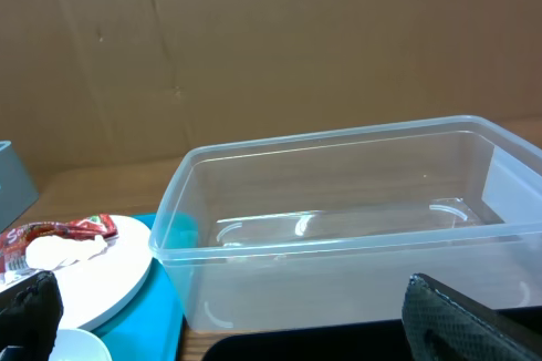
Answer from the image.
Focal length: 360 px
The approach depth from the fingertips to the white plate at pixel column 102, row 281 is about 8.4 inches.
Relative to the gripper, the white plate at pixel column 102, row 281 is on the left.
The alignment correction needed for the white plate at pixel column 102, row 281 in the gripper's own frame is 5.3 inches to the left and 7.8 inches down.
